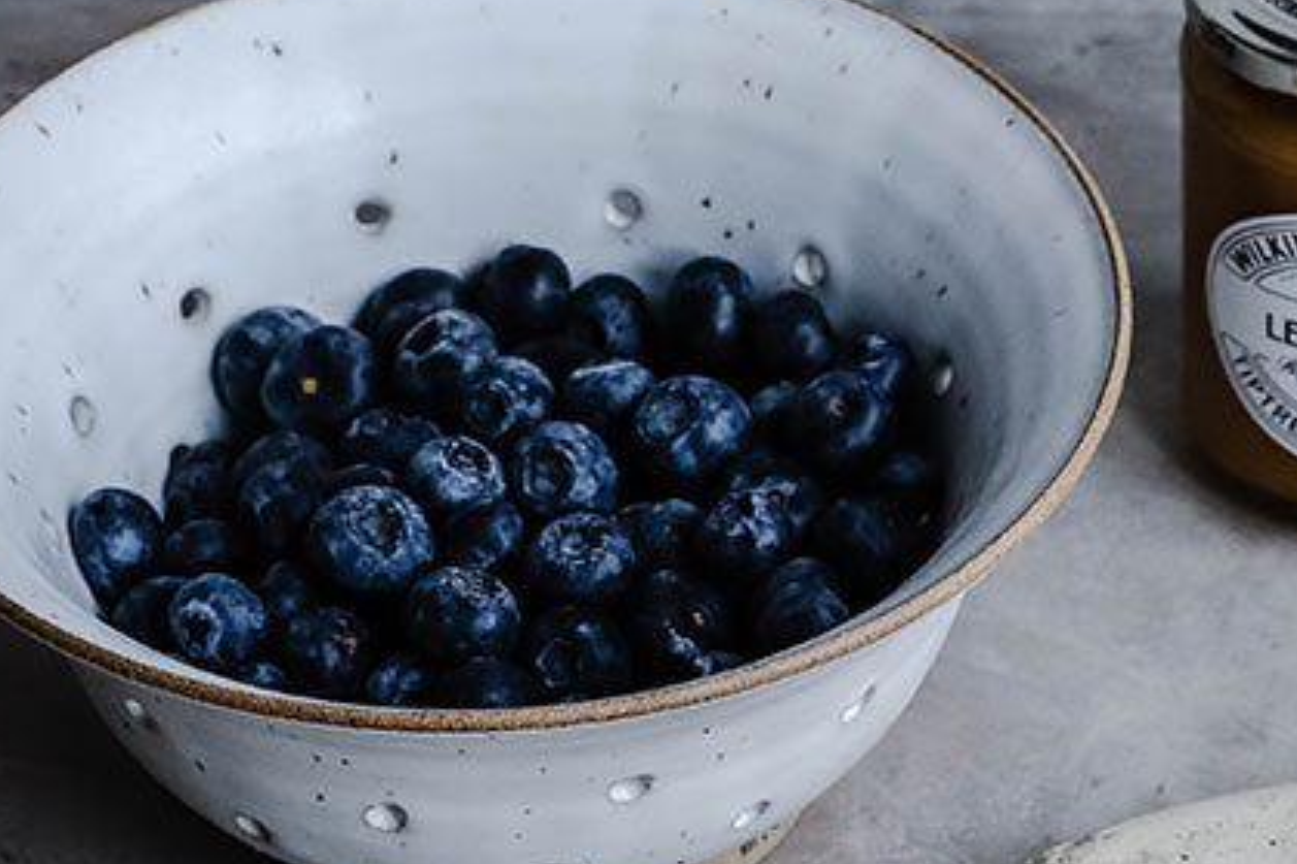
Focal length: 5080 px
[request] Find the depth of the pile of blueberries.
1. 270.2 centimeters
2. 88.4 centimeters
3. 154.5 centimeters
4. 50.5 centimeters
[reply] 2. 88.4 centimeters
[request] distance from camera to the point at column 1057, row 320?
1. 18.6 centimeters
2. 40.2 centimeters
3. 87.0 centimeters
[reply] 3. 87.0 centimeters
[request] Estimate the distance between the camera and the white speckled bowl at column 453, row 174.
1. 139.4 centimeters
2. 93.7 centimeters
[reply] 2. 93.7 centimeters
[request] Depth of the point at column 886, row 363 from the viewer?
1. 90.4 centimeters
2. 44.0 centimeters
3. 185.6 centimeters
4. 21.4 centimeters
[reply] 1. 90.4 centimeters
